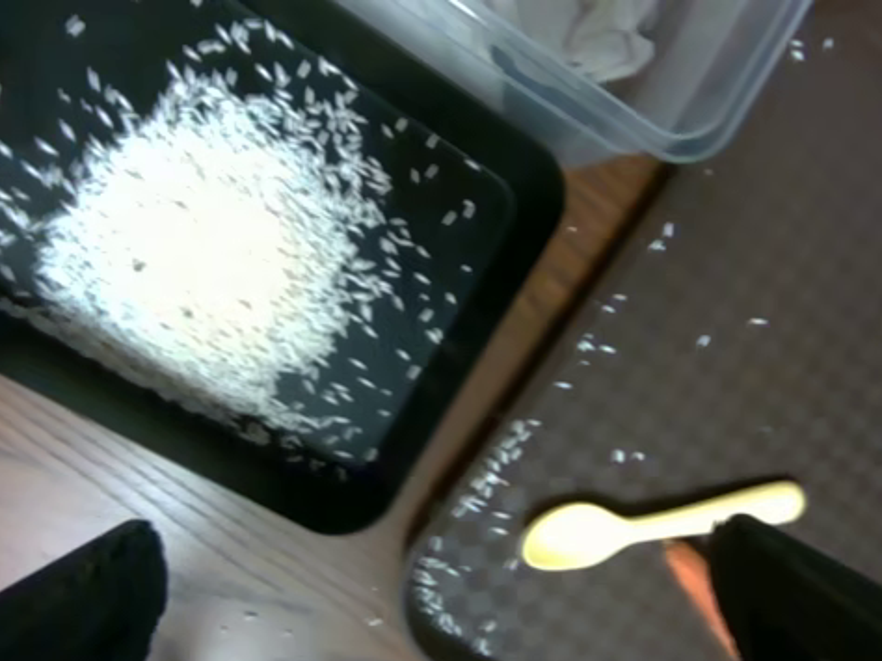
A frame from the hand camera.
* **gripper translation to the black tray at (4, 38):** 6.9 inches left, 2.9 inches up and 8.0 inches forward
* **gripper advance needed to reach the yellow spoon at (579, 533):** 6.3 inches
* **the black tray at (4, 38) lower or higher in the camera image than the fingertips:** higher
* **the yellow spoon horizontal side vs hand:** right
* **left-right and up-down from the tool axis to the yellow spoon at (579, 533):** 3.0 inches right and 6.0 inches down
